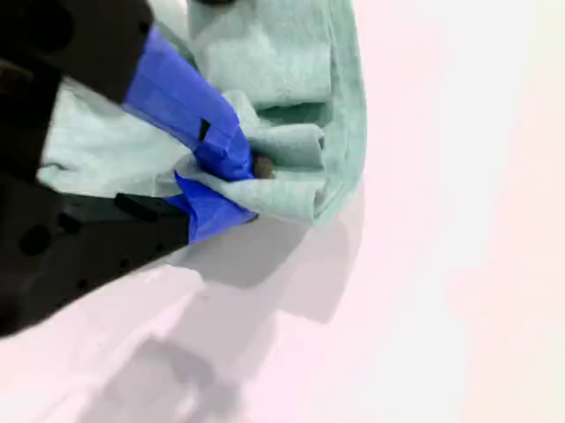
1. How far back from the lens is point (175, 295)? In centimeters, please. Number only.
16.7
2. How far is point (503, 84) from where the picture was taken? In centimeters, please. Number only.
16.7
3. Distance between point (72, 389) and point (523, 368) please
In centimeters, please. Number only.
17.2
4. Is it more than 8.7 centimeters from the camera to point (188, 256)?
Yes
